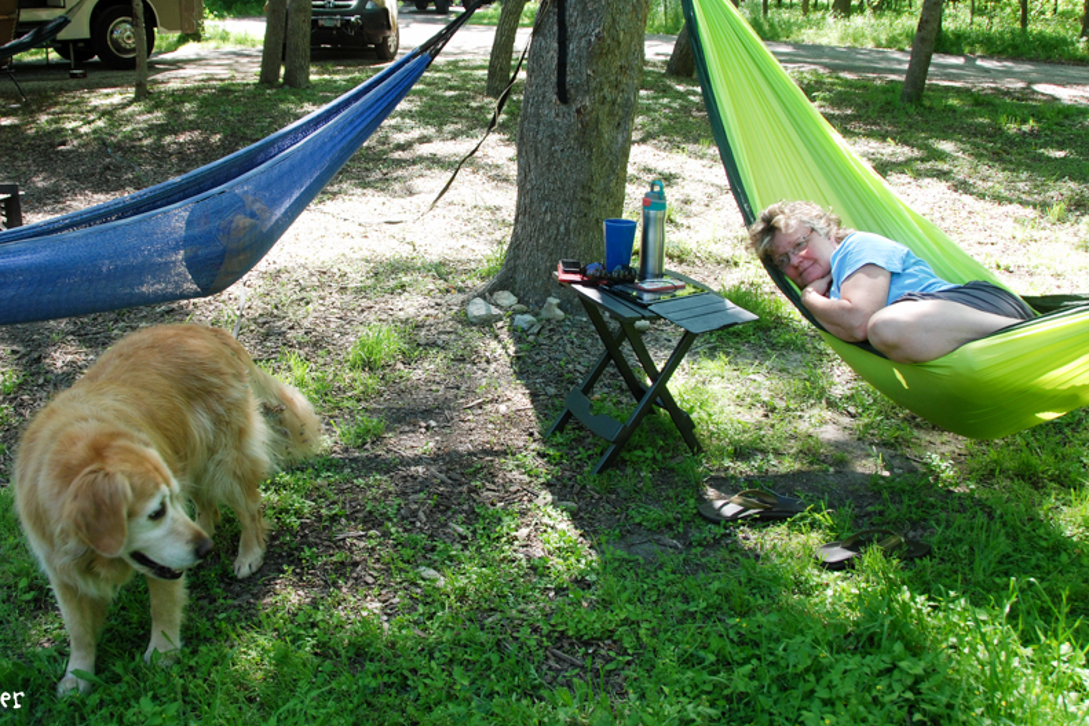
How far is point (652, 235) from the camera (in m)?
2.914
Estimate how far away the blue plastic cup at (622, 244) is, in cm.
295.9
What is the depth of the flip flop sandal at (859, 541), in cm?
235.9
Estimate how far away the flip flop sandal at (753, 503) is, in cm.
255.1
